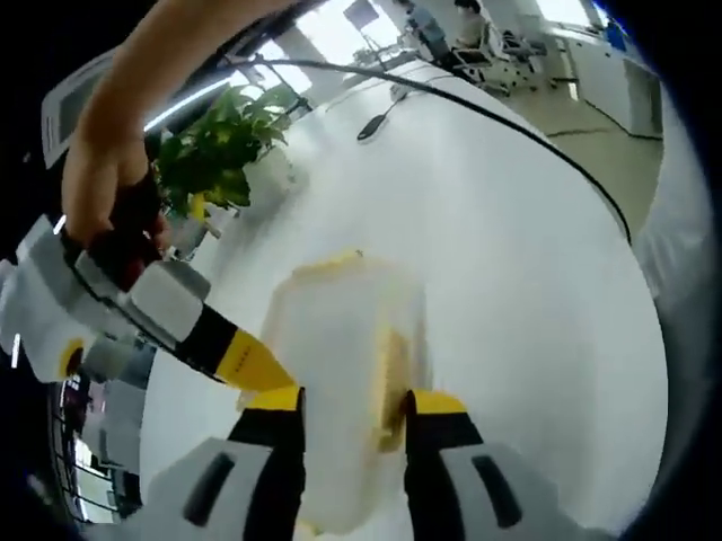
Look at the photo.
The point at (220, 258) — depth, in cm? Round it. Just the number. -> 59
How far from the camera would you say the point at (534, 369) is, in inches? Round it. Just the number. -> 5
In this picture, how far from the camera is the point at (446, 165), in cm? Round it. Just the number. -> 28
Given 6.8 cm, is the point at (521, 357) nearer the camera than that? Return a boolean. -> false
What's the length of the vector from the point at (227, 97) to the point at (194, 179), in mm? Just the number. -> 187
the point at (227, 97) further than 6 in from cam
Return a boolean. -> true
